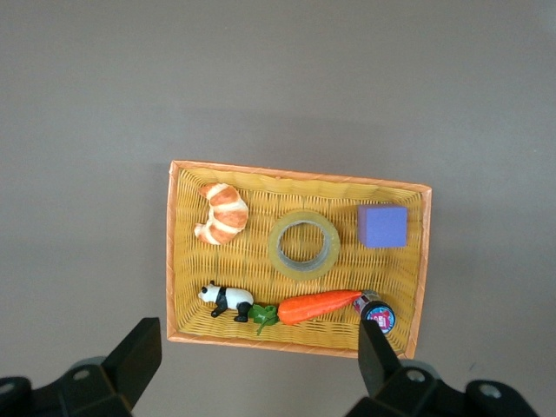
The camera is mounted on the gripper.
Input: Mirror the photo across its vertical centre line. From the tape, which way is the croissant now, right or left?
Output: right
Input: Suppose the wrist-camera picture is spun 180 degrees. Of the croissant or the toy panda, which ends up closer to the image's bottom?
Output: the croissant
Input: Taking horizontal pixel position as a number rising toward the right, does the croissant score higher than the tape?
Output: no
